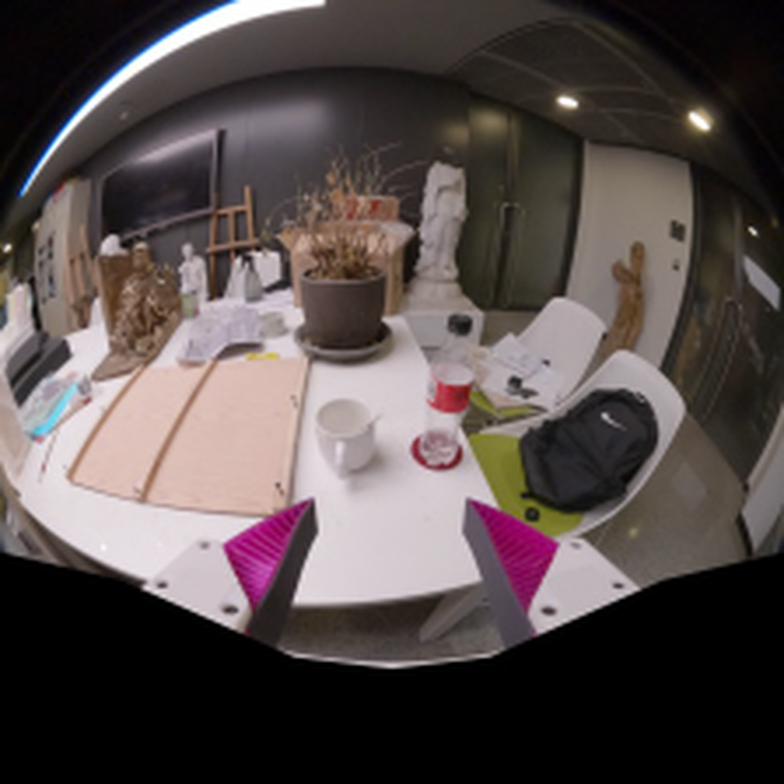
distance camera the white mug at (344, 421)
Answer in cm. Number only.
50.1
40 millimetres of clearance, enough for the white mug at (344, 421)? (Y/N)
N
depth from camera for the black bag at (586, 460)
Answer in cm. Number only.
72.0
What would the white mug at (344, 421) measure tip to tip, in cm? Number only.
11.8
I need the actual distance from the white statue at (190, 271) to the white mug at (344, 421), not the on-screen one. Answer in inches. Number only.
96.6
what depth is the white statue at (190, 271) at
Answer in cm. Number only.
200.2
